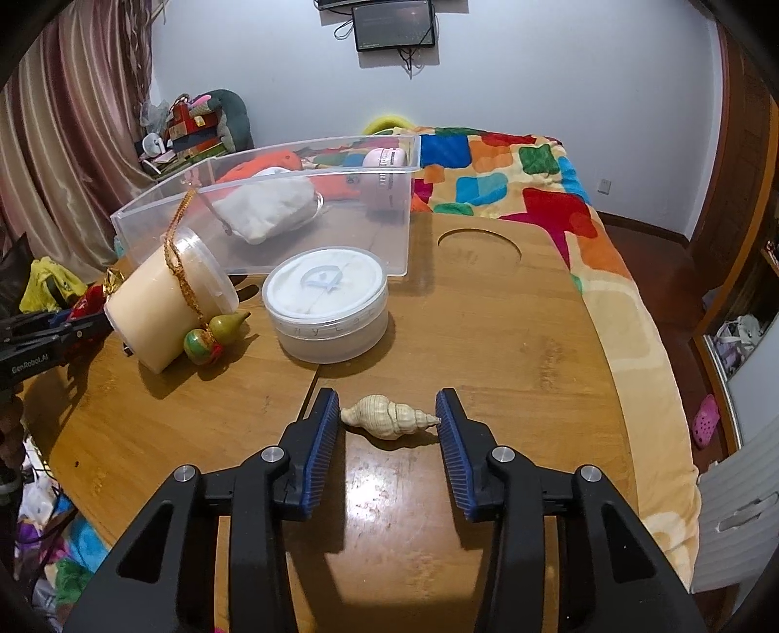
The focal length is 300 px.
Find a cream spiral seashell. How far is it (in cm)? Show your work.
Pixel: (387, 418)
Opposite edges: (381, 439), (395, 402)
Size in pixels = √((395 - 381)² + (439 - 402)²) = 40 px
Actual size ≈ 1.5 cm
Depth = focal length × actual size / size in pixels = 300 × 1.5 / 40 = 11.2 cm
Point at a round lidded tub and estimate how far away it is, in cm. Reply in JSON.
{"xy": [326, 302], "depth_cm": 13.4}
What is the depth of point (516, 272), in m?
0.203
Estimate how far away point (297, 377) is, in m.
0.141
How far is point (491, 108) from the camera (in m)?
1.210
